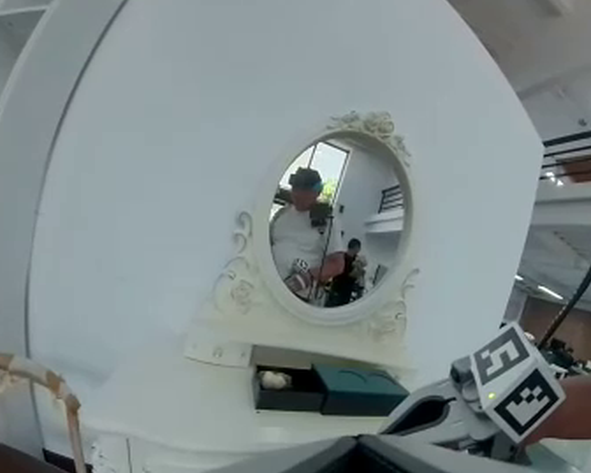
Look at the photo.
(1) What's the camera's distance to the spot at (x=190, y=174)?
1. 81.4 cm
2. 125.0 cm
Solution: 1
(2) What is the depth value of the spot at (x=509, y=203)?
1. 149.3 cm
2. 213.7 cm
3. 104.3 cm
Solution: 3
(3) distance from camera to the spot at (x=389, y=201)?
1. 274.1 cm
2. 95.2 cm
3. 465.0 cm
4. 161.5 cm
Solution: 2
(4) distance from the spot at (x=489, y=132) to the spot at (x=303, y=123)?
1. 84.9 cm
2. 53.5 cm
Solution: 1
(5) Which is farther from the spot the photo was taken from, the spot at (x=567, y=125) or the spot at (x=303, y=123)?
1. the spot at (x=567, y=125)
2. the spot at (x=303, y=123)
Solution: 1
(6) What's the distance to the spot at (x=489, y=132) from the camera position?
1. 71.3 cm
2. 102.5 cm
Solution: 2
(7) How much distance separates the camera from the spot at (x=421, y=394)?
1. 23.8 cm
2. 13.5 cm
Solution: 1
